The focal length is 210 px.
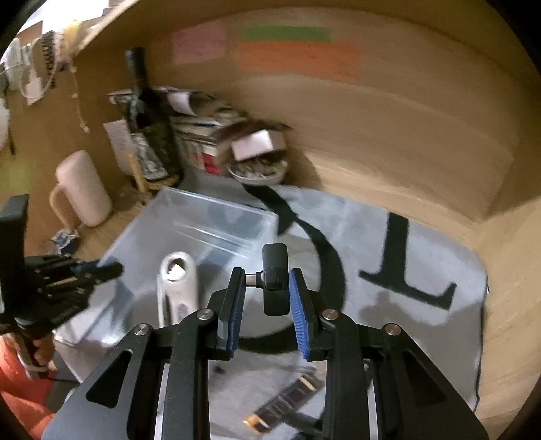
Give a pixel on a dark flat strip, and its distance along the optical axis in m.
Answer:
[287, 403], 0.149 m

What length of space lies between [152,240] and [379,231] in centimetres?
33.8

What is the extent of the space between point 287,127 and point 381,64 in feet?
0.68

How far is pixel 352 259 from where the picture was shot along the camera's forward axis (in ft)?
0.88

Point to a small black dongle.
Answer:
[276,281]

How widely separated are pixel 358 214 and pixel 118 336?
0.40m

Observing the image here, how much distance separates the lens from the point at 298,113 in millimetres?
326

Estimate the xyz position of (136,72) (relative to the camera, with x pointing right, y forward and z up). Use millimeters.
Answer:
(-185, 196, 219)

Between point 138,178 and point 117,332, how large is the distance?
307 mm

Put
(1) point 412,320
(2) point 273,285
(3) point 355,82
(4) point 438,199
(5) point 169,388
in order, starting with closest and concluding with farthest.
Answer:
(5) point 169,388 < (2) point 273,285 < (1) point 412,320 < (3) point 355,82 < (4) point 438,199

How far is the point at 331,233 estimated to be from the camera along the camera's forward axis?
0.978ft

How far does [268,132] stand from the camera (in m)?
0.31

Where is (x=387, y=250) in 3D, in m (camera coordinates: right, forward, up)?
(0.183, 0.272, -0.038)

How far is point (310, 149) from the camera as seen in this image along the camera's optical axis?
36.2 cm

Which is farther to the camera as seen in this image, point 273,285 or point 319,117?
point 319,117

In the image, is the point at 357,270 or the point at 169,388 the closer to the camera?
the point at 169,388

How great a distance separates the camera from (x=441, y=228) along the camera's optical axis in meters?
0.31

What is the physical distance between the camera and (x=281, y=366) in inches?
7.06

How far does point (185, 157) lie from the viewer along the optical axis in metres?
0.35
